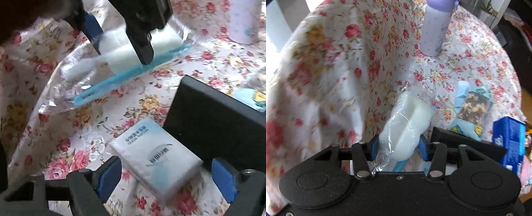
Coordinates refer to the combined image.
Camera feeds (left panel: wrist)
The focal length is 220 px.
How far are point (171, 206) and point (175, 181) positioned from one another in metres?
0.03

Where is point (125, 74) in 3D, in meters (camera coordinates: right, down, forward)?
(-0.007, -0.030, 0.199)

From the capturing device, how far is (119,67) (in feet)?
0.65

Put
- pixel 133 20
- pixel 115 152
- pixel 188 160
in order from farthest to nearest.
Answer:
pixel 115 152 > pixel 188 160 > pixel 133 20

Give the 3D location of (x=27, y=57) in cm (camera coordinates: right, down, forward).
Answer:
(-11.9, -5.5, 22.4)

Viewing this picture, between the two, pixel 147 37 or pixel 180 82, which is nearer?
pixel 147 37

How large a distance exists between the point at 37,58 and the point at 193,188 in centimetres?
21.3

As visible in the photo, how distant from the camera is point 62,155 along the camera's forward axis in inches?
9.66

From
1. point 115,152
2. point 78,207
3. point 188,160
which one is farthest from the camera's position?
point 115,152

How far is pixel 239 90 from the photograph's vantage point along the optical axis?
0.21 metres

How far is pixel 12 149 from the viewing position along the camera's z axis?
23.0cm

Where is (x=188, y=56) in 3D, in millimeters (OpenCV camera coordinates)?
(90, -85, 351)

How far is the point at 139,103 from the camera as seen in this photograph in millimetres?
288

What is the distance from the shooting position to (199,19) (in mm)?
381

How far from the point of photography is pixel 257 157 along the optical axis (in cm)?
16.3

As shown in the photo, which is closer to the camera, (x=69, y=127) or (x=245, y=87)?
(x=245, y=87)

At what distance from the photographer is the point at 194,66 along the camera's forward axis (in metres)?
0.33

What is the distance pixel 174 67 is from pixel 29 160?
243 mm

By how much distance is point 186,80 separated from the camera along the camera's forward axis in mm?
212

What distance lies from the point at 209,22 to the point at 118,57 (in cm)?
27.5

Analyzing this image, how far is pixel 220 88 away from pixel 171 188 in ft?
0.56

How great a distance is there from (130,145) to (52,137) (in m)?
0.10

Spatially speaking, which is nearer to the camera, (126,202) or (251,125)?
(251,125)
